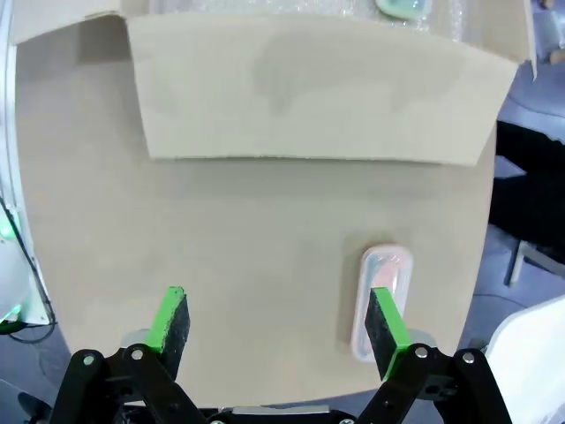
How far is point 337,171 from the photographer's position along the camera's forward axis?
0.332 m

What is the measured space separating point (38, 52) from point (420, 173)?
46.7cm

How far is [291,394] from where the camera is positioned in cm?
42.3

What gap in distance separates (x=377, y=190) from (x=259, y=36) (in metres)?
0.211

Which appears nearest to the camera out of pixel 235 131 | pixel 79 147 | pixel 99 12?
pixel 99 12

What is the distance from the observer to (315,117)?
0.257m

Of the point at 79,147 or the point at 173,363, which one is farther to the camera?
the point at 79,147

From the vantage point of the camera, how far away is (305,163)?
32.5cm

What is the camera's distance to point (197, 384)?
0.397 meters

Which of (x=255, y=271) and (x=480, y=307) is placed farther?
(x=480, y=307)

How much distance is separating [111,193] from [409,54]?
0.317 metres

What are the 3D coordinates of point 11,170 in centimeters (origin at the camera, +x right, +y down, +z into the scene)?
(-47.2, -8.4, 40.6)

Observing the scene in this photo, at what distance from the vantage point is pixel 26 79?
255 millimetres

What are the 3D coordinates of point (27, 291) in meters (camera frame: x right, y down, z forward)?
(-0.491, 0.140, 0.462)

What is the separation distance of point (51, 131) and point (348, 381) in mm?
514

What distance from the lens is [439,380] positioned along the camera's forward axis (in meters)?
0.084

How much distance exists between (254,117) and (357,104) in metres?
0.086

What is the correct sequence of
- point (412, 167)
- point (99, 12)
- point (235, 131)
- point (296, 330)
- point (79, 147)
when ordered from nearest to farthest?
point (99, 12) < point (235, 131) < point (79, 147) < point (412, 167) < point (296, 330)

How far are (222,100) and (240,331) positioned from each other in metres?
0.272

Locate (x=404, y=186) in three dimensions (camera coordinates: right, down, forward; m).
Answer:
(0.139, -0.036, 0.347)

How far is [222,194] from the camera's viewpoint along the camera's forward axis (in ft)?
1.065

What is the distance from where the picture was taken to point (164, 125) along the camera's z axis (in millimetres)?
249

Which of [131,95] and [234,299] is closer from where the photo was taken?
[131,95]
